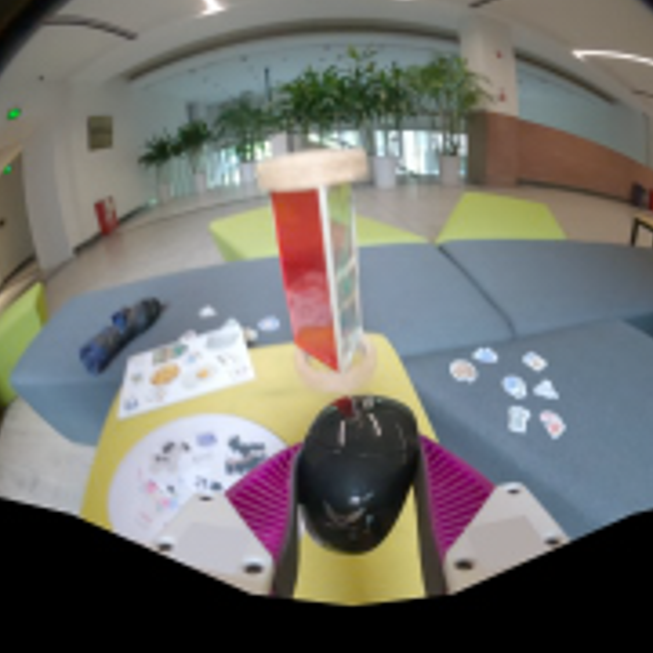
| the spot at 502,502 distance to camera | 81 mm |
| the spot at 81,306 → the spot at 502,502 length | 1142 mm |
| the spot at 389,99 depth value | 3112 mm |
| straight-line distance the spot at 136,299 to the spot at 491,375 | 869 mm |
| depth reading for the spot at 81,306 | 806 mm |
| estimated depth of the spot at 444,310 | 579 mm |
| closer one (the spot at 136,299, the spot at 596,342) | The spot at 596,342 |
